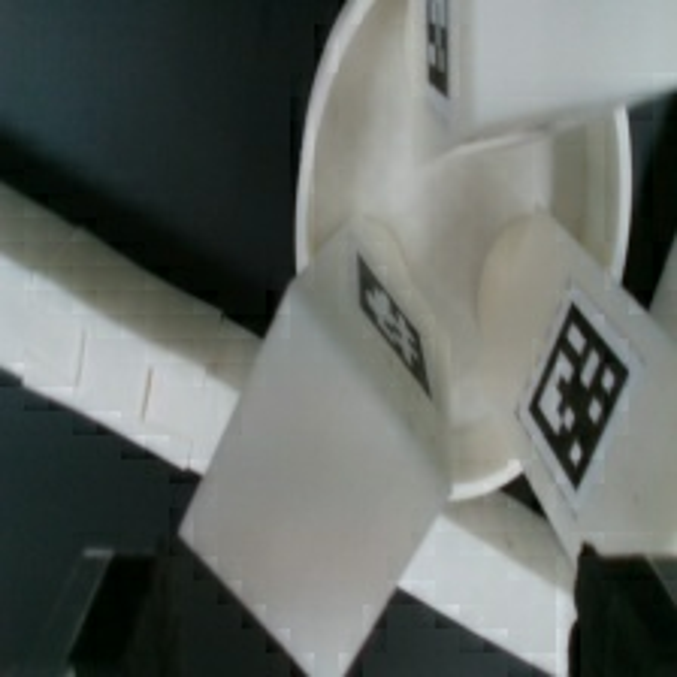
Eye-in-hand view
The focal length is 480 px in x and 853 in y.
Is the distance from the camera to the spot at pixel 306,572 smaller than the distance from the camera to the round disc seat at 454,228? Yes
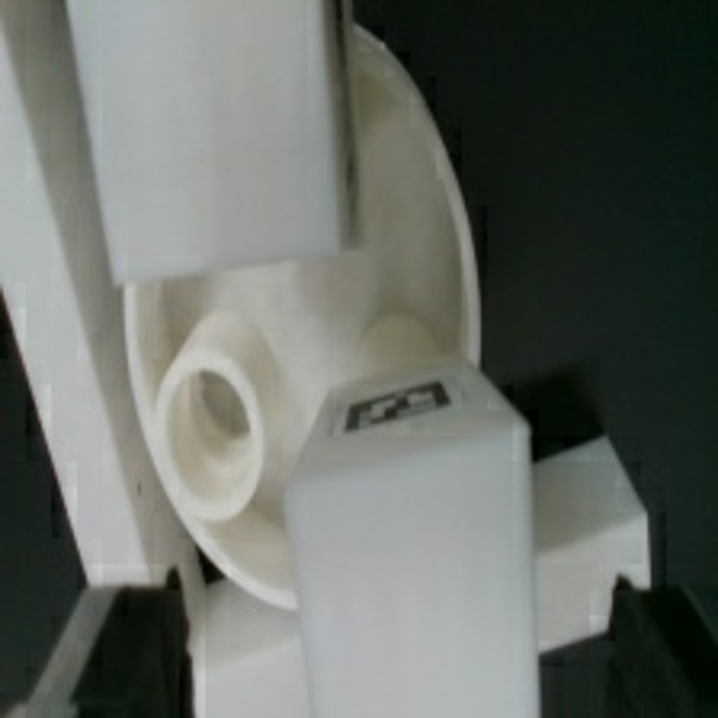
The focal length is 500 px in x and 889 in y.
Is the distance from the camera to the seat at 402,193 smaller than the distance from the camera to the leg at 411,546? No
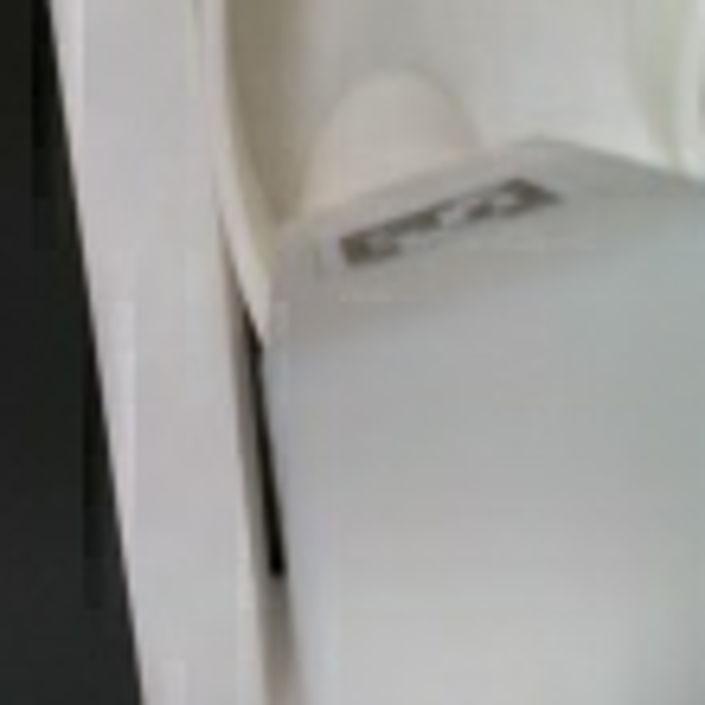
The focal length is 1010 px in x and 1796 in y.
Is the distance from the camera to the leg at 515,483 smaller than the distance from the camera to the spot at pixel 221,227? Yes
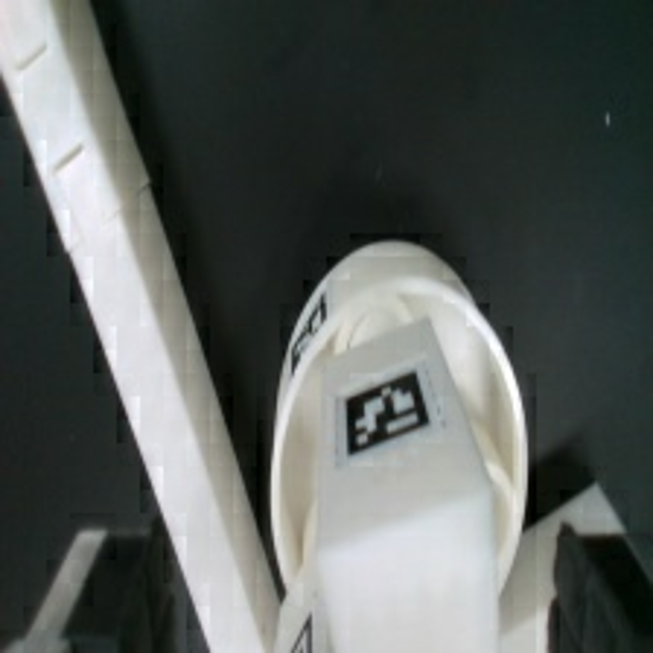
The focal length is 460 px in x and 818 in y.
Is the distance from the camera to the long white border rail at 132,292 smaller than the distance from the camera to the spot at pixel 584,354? Yes
